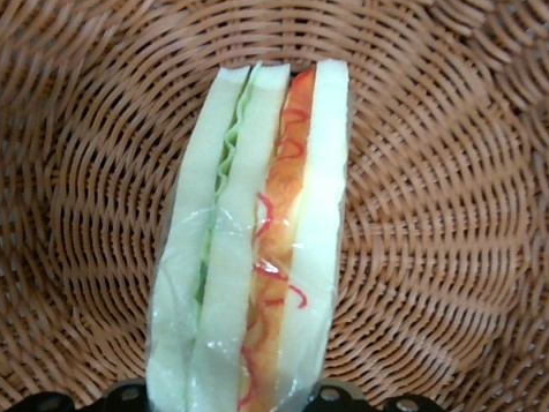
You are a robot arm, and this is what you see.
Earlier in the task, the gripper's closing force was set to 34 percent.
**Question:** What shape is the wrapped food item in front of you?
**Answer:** It is long and narrow, with straight layers running along its length.

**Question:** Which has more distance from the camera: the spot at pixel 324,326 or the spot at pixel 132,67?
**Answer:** the spot at pixel 132,67

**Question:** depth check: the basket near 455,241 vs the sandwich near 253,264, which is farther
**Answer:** the basket

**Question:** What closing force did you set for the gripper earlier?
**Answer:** The gripper's closing force was set to 34 percent.

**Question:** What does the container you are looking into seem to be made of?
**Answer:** Woven wicker or rattan

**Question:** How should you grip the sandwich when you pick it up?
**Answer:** Gently, without squashing it

